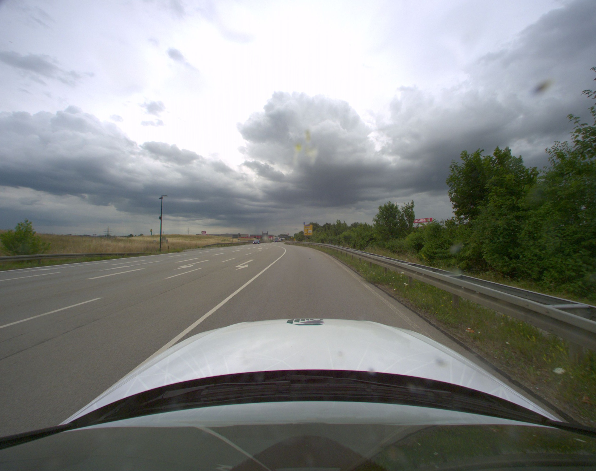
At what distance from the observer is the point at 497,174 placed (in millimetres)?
9811

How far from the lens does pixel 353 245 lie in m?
28.7

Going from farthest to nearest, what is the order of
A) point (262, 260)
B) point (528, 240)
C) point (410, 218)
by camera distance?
point (410, 218) → point (262, 260) → point (528, 240)

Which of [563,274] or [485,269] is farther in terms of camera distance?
[485,269]

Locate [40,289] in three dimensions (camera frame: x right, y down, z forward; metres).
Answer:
(-8.41, 1.76, 7.16)

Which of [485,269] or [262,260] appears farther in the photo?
[262,260]

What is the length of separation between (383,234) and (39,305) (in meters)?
21.2

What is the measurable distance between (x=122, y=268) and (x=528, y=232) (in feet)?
59.8

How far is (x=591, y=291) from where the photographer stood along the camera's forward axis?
5573 mm

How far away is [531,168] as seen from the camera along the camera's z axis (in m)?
9.17

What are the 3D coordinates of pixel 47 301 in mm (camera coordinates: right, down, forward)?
(-6621, 1726, 5806)

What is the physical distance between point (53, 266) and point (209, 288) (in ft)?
51.4

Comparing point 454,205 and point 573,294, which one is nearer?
point 573,294

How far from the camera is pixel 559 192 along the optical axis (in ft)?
21.9

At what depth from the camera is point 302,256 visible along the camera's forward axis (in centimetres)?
1805

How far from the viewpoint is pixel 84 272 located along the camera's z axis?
11315 millimetres

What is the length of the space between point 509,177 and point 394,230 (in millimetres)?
13004

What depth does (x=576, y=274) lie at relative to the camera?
600cm

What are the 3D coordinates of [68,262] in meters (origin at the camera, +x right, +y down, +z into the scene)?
(-16.90, 2.03, 16.11)

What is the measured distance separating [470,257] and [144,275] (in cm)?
1422

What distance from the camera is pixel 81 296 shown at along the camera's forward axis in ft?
20.5

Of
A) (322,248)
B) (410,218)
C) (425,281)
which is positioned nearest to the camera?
(425,281)

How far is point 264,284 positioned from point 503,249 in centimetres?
868
